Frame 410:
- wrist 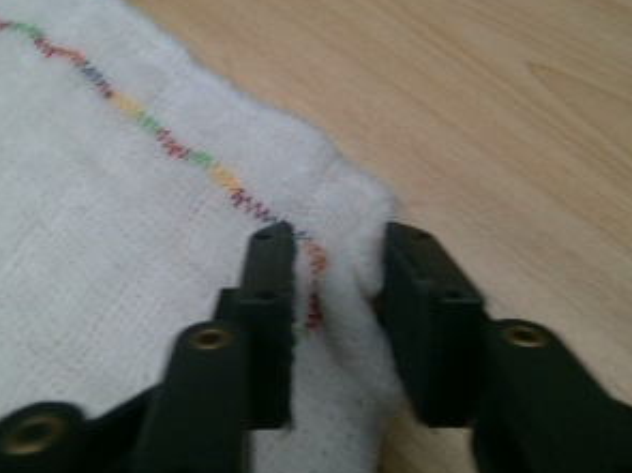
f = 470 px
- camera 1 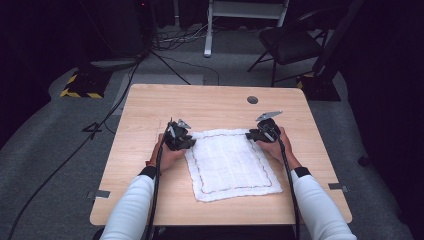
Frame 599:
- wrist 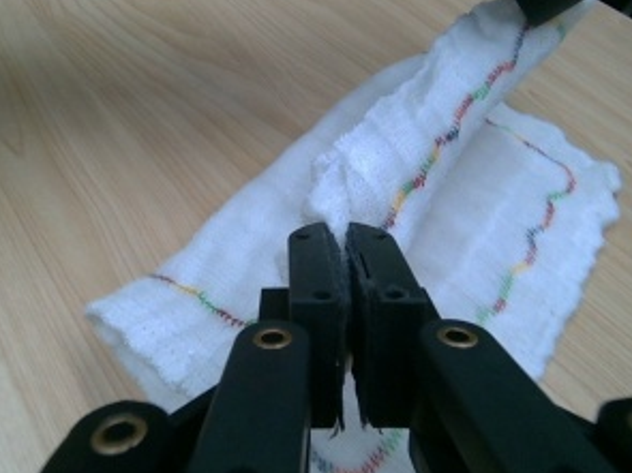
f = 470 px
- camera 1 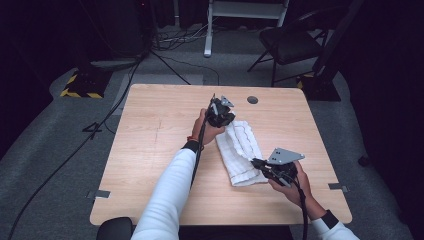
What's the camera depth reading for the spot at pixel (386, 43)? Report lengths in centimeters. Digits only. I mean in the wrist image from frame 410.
14.8

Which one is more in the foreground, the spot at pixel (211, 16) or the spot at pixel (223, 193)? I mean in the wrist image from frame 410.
spot at pixel (223, 193)

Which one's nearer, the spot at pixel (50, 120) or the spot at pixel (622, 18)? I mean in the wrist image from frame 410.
spot at pixel (50, 120)

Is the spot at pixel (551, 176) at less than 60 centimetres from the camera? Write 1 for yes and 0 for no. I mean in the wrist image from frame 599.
1

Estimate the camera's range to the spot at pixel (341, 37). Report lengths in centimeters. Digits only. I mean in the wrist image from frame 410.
15.0

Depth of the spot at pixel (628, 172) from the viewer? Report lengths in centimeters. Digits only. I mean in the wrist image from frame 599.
28.6

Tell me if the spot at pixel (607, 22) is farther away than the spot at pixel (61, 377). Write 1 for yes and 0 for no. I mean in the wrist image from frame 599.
1

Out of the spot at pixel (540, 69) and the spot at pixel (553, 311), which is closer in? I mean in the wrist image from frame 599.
spot at pixel (553, 311)

